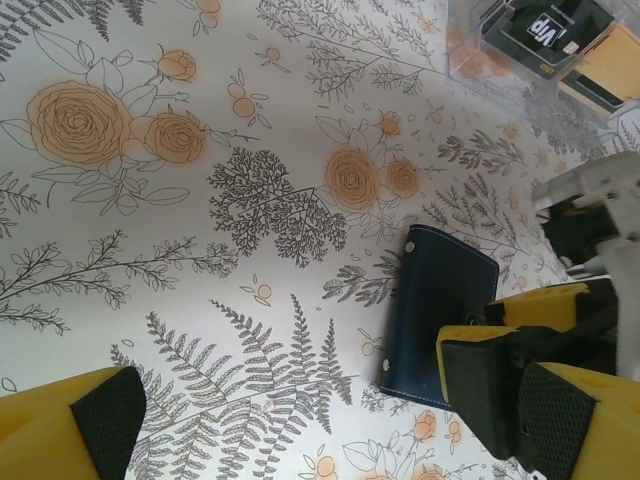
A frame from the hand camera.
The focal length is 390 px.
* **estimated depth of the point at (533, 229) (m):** 0.333
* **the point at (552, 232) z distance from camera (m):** 0.145
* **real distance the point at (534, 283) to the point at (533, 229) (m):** 0.047
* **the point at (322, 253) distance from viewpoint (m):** 0.227
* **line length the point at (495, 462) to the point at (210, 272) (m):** 0.237
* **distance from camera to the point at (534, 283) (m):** 0.322
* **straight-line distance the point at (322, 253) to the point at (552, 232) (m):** 0.120
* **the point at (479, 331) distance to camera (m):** 0.192
